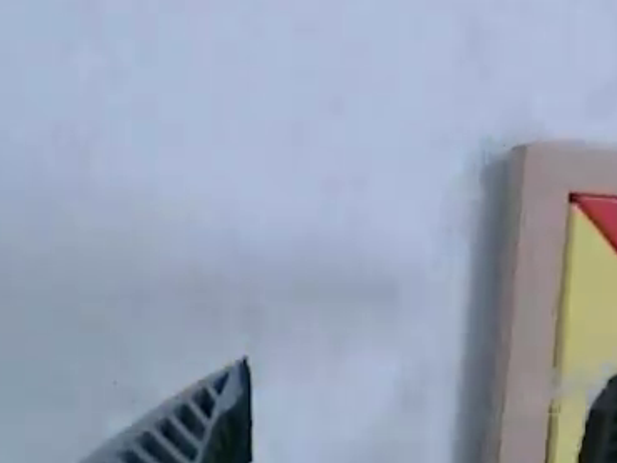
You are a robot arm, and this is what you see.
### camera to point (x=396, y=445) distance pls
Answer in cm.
15.1 cm

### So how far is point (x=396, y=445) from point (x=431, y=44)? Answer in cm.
8.0 cm

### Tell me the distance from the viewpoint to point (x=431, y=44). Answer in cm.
15.2 cm

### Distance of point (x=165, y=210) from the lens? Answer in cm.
14.5 cm

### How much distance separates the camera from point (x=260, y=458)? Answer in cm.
14.8 cm

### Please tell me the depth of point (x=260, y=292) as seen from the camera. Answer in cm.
14.8 cm

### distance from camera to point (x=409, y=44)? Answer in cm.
15.2 cm

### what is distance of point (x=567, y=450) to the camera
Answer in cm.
14.8 cm

